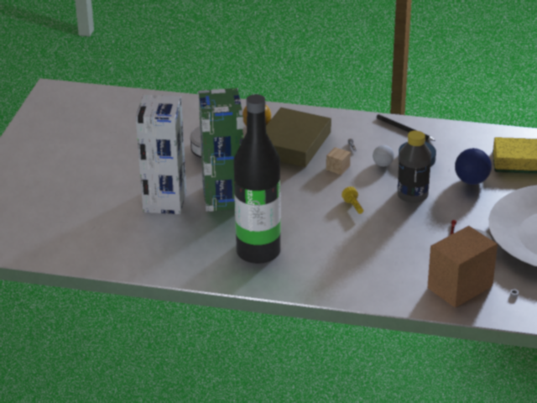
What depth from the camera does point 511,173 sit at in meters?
2.503

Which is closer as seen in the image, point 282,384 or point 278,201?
point 278,201

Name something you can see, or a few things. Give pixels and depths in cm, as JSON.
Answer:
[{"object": "ball", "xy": [383, 155], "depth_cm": 249.8}, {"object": "bolt", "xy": [351, 198], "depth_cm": 241.0}]

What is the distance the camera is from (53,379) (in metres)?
3.243

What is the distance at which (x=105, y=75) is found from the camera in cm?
439.0

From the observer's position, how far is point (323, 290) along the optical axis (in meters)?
2.234

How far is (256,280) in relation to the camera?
225.7 cm

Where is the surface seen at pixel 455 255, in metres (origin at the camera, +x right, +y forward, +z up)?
(0.297, 2.162, -0.086)

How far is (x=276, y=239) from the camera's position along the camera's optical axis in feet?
7.495

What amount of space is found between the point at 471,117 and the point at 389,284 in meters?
2.003

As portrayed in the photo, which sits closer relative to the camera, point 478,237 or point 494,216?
point 478,237

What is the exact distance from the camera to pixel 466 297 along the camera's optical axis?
220.2cm

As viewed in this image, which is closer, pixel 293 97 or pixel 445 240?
pixel 445 240

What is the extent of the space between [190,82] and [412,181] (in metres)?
2.040

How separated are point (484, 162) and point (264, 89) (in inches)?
76.42

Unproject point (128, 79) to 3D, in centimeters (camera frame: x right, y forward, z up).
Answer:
(-44.9, 437.1, 39.2)

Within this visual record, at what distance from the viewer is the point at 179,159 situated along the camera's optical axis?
2.370 meters

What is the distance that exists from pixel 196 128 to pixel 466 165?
0.515 m
